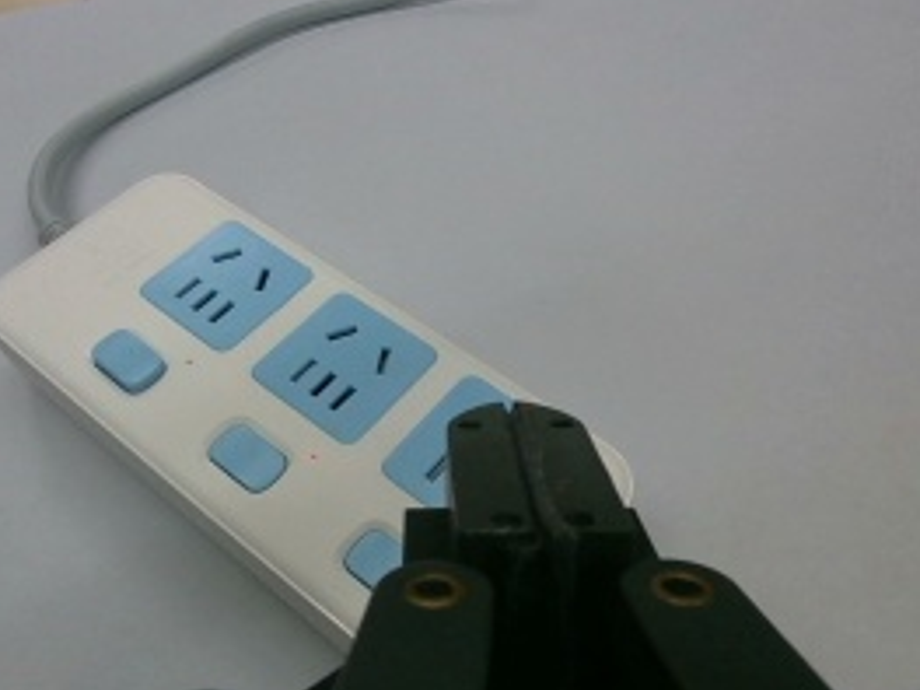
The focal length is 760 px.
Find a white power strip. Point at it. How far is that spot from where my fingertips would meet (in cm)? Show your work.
Where the fingertips would meet: pixel (512, 464), depth ~ 11.4 cm
White power strip: pixel (274, 394), depth ~ 18.3 cm
Ahead = object depth - fingertip depth = 18.3 - 11.4 = 6.9 cm
Right of the fingertips ~ -5.1 cm
Down from the fingertips ~ -1.2 cm
Straight-line distance = sqrt(ahead**2 + right**2 + down**2) = sqrt(6.9**2 + (-5.1)**2 + (-1.2)**2) = 8.7 cm
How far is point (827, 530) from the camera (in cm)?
19.9
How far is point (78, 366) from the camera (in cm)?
18.7
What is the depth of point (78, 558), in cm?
19.1
